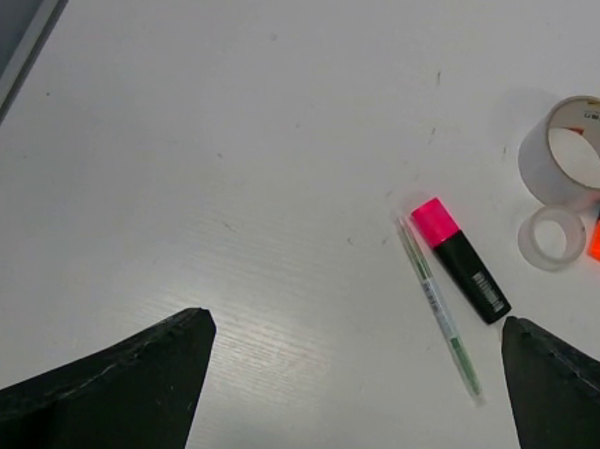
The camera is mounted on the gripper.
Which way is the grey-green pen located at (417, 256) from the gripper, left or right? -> right
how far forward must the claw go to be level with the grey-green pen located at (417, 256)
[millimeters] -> approximately 182mm
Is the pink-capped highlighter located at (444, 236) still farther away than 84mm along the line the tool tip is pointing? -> yes
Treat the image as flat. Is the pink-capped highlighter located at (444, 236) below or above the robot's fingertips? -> above
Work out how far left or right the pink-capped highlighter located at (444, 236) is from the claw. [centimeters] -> right 5.6cm
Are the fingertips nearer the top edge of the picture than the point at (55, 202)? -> no
